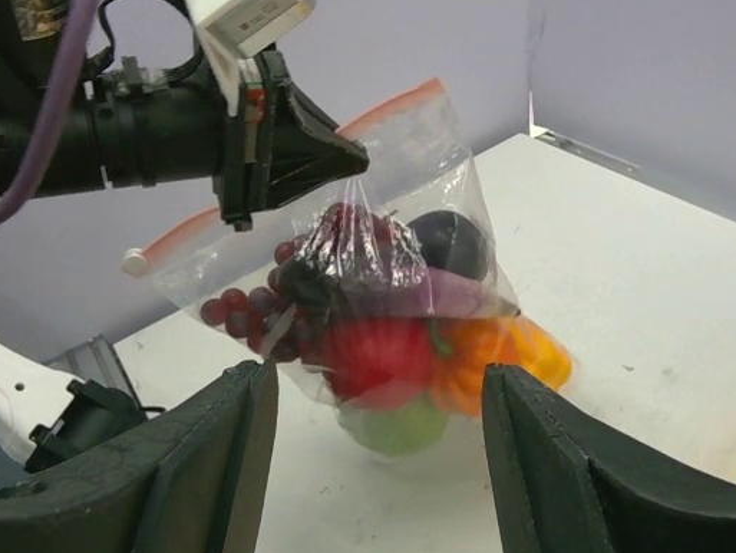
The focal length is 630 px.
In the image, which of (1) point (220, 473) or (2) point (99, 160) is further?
(2) point (99, 160)

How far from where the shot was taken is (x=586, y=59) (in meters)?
0.89

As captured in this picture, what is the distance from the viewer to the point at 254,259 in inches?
14.78

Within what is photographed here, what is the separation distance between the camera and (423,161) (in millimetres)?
396

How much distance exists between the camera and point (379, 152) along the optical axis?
0.39m

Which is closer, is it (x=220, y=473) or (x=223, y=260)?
(x=220, y=473)

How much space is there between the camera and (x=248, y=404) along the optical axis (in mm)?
123

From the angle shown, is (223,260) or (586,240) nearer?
(223,260)

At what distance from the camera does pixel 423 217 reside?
40.2cm

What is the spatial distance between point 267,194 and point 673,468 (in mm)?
303

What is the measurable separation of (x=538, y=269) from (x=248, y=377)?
670 millimetres

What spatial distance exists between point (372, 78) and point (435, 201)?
497mm

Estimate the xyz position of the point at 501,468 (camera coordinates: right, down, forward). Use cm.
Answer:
(2.7, 3.9, 12.3)

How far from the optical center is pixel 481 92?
967mm

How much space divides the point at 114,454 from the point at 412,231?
32.5cm

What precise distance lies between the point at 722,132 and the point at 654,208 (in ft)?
0.39

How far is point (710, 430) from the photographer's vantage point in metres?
0.54

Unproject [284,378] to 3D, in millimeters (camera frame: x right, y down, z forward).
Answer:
(-92, 113, 693)

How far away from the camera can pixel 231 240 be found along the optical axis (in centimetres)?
37.1

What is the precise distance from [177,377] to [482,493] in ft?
1.26

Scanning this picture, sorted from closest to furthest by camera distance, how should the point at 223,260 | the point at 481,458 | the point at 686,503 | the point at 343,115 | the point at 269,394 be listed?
the point at 686,503
the point at 269,394
the point at 223,260
the point at 481,458
the point at 343,115

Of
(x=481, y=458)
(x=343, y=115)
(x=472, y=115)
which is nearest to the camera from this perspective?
(x=481, y=458)

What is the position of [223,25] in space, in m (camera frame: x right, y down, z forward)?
(-0.058, -0.100, 0.253)
